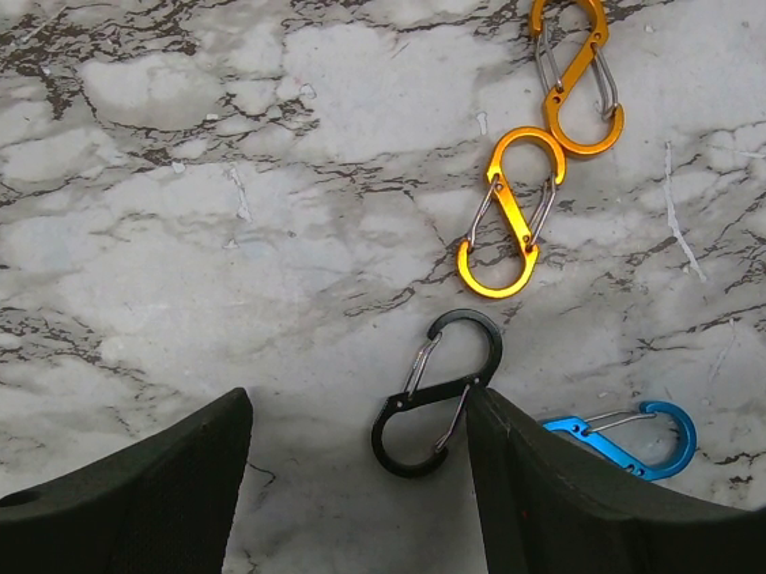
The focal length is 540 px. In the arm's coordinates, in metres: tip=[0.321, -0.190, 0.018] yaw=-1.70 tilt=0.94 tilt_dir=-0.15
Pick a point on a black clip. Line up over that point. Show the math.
Black clip: pixel (414, 397)
Going straight down, the gripper lands at: (358, 398)
Gap right in the picture ≈ 0.016 m
Gap up in the picture ≈ 0.000 m
Picture right, in the arm's axes = (cos(yaw), sin(yaw)) = (cos(-1.70), sin(-1.70)) = (-0.129, -0.992)
Picture up, in the arm's axes = (-sin(yaw), cos(yaw)) = (0.992, -0.129)
Move = gap right × picture right + gap up × picture up = 0.016 × (-0.129, -0.992) + 0.000 × (0.992, -0.129) = (-0.002, -0.016) m
Target = tip + move = (0.321, -0.190) + (-0.002, -0.016) = (0.319, -0.206) m
Length of the move = √((-0.002)² + (-0.016)²) = 0.016 m
Lined up before moving (within 0.02 m)? 0.016 < 0.02, so yes
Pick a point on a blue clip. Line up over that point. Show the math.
Blue clip: pixel (580, 427)
Going straight down, the gripper lands at: (358, 398)
Gap right in the picture ≈ 0.063 m
Gap up in the picture ≈ -0.009 m
Picture right, in the arm's axes = (cos(yaw), sin(yaw)) = (cos(-1.70), sin(-1.70)) = (-0.129, -0.992)
Picture up, in the arm's axes = (-sin(yaw), cos(yaw)) = (0.992, -0.129)
Move = gap right × picture right + gap up × picture up = 0.063 × (-0.129, -0.992) + (-0.009) × (0.992, -0.129) = (-0.017, -0.061) m
Target = tip + move = (0.321, -0.190) + (-0.017, -0.061) = (0.304, -0.251) m
Length of the move = √((-0.017)² + (-0.061)²) = 0.063 m
Lined up before moving (within 0.02 m)? 0.063 ≥ 0.02, so no
